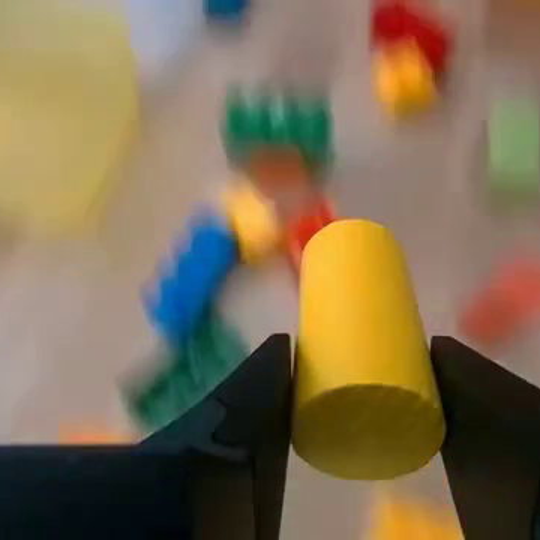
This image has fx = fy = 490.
Versus the light green block seen at (513, 119), is the yellow cylinder further right or further left in the image?
=> left
To reach the light green block seen at (513, 119), which is stationary, would the yellow cylinder move closer to the camera or farther from the camera?
=> farther
Is the 1cm finger gap wide enough to fit the yellow cylinder? Return a boolean.
=> false
With respect to the picture, does the yellow cylinder head down or up to reach the light green block seen at (513, 119)?
=> up
